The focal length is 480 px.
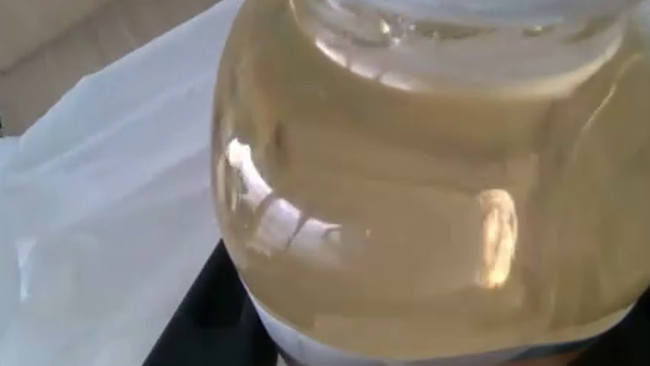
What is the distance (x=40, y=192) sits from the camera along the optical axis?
0.491 ft

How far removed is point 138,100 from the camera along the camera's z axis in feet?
0.489

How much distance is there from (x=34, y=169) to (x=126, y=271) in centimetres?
8.8

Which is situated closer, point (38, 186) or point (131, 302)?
point (38, 186)

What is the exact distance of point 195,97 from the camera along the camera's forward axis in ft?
0.518

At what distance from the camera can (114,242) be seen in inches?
8.57

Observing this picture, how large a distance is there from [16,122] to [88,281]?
11.72 inches

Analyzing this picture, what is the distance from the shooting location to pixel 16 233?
15.2cm

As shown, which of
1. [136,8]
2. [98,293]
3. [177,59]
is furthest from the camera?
[136,8]

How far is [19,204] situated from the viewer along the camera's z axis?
0.148 metres

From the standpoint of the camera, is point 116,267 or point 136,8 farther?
point 136,8

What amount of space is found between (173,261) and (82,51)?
33.2cm

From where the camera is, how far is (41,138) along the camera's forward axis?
0.486 ft

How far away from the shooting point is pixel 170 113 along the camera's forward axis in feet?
0.505

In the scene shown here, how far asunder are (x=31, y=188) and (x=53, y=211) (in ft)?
0.035

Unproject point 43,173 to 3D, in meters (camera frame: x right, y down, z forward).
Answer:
(-0.083, -0.003, 0.149)

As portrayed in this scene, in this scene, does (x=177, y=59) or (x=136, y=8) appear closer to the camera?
(x=177, y=59)

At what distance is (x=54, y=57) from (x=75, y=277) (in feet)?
1.165

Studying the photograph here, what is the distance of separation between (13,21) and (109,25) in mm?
79

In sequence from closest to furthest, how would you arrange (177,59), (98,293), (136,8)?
(177,59), (98,293), (136,8)

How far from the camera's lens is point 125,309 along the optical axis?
0.230m

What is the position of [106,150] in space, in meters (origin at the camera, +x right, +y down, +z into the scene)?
(-0.067, -0.010, 0.153)

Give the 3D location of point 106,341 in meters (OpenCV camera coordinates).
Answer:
(-0.100, 0.073, 0.224)
